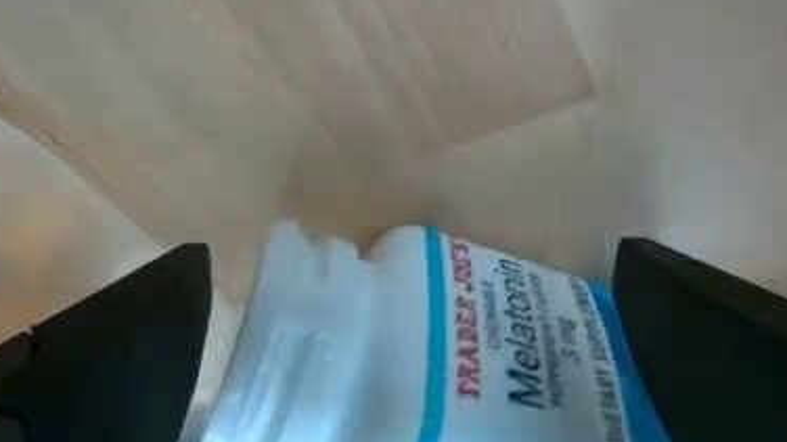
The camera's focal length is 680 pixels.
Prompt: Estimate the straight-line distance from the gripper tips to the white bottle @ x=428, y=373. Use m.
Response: 0.014 meters

